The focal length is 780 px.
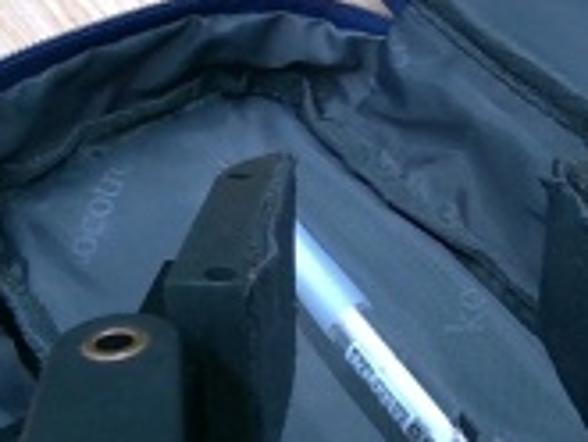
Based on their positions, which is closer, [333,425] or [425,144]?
[333,425]

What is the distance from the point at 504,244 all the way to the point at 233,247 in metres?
0.11

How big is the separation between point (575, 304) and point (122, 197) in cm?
13.4

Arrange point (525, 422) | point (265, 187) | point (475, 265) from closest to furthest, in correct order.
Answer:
point (265, 187), point (525, 422), point (475, 265)

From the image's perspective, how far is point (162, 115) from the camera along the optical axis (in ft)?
0.69

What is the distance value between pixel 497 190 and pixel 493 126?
0.02 meters

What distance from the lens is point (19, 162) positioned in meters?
0.20

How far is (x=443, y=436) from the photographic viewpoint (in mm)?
160

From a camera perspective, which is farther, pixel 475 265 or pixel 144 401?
pixel 475 265

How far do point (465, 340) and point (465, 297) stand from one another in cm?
1.1

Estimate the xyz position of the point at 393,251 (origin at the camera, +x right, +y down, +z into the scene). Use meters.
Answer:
(0.024, 0.007, 0.185)

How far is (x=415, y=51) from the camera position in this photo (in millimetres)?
193

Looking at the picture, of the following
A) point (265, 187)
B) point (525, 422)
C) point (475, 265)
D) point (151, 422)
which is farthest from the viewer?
point (475, 265)

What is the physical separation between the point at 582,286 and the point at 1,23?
0.727 ft

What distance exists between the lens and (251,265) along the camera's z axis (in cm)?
7.8

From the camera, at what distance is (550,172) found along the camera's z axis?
168 mm

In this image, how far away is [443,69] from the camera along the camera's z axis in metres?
0.19

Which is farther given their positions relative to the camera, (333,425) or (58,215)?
(58,215)

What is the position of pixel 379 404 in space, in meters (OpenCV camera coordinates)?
(0.019, 0.039, 0.165)

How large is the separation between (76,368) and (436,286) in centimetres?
12.2

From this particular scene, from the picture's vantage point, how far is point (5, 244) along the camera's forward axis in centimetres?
19.3

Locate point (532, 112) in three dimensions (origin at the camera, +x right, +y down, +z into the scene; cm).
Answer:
(5.5, -2.5, 17.2)

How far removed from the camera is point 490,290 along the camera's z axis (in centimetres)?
17.6
